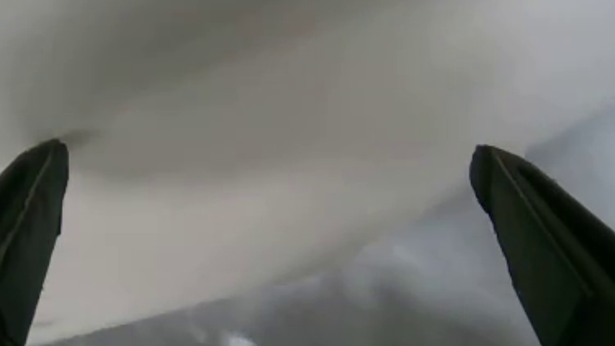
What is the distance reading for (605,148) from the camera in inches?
23.64

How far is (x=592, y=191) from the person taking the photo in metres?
0.602

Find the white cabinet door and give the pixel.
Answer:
(202, 27)

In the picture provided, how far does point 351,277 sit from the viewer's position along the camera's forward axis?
71.6 centimetres

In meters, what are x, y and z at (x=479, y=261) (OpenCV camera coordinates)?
(0.193, 0.102, 0.644)

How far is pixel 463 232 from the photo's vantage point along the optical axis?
65.3cm

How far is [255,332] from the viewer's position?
78.0cm

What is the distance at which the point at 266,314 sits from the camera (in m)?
0.773

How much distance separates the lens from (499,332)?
0.627 metres

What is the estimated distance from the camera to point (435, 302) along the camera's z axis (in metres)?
0.663

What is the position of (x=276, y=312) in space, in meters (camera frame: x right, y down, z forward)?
(-0.046, 0.199, 0.766)
